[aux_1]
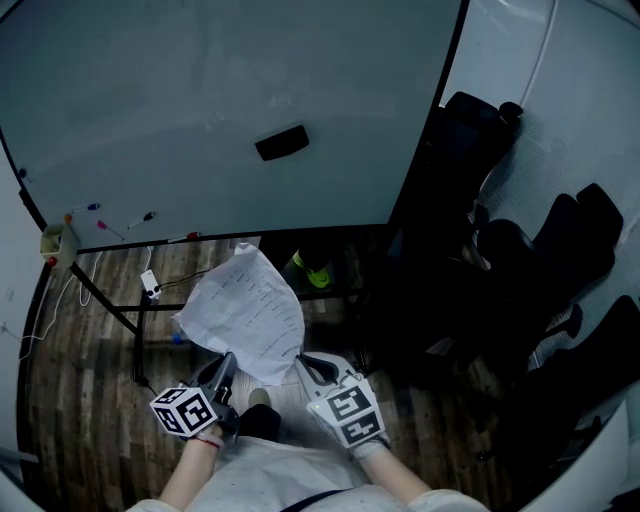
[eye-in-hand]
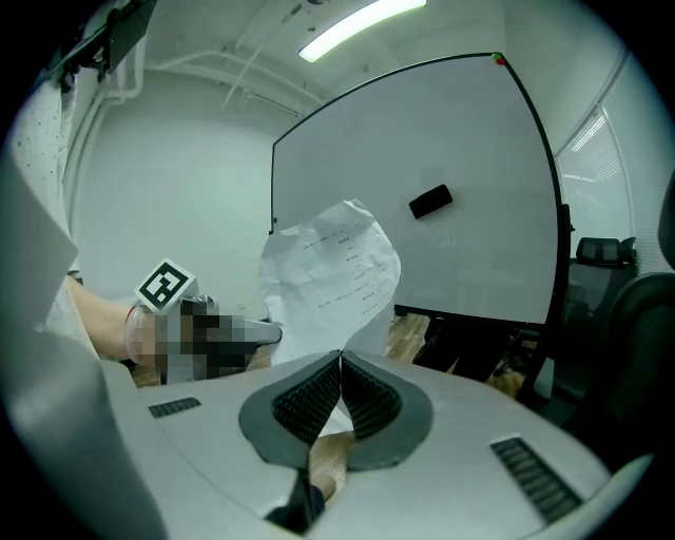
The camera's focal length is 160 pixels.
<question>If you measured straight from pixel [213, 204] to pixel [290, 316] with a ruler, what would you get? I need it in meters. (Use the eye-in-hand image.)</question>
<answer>2.265</answer>
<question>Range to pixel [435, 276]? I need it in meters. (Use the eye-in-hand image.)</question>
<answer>0.436</answer>
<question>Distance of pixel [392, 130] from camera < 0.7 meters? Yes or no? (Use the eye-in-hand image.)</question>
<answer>yes</answer>
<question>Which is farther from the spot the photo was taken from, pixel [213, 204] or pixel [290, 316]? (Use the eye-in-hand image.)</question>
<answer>pixel [213, 204]</answer>
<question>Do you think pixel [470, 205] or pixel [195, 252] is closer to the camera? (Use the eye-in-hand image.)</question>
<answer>pixel [470, 205]</answer>
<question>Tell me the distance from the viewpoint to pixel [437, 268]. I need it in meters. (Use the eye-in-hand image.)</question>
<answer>0.428</answer>
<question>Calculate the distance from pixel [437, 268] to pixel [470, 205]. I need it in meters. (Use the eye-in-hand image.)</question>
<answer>0.204</answer>
